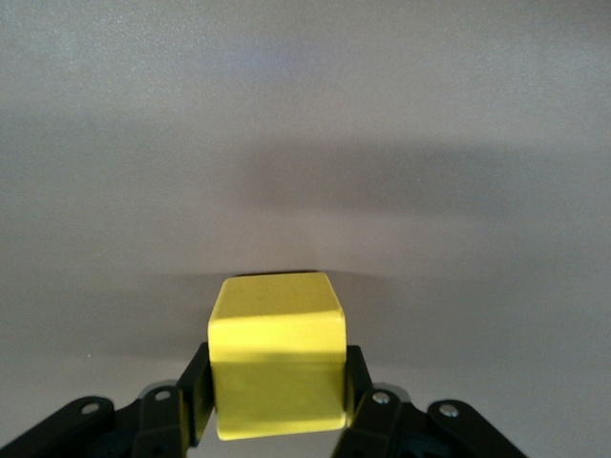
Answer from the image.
gripper opening for the yellow block located at 277,326 ... 0.052 m
